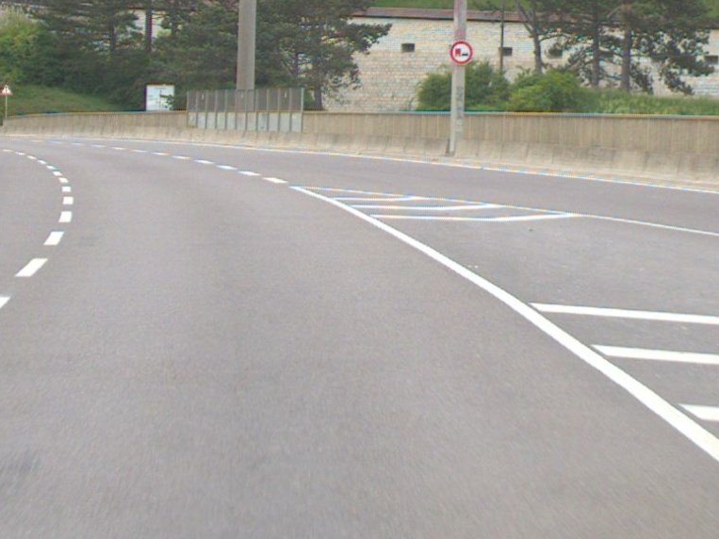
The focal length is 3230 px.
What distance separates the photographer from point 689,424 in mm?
15135

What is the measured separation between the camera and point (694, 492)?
1261cm

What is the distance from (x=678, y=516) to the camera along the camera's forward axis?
1194 cm

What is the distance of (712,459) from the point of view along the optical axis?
1377cm

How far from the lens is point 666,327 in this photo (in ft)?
70.6

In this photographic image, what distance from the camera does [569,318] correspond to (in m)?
22.1
